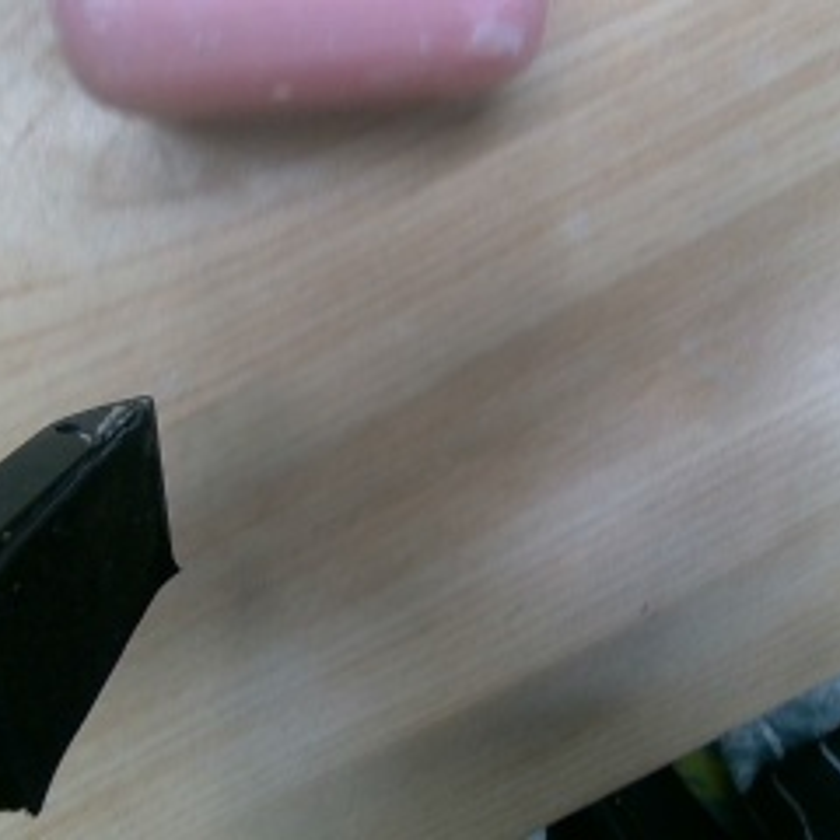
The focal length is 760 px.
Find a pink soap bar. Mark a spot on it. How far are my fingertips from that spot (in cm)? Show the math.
Where the fingertips would meet: at (502, 433), depth ≈ 11.2 cm
Pink soap bar: at (169, 57), depth ≈ 7.7 cm
Forward = object depth - fingertip depth = 7.7 - 11.2 = -3.5 cm
Right of the fingertips ≈ -3.7 cm
Down from the fingertips ≈ -3.9 cm
Straight-line distance = √(forward² + right² + down²) = √((-3.5)² + (-3.7)² + (-3.9)²) = 6.4 cm
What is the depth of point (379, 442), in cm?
11.7
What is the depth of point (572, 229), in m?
0.111
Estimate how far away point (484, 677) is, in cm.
12.7
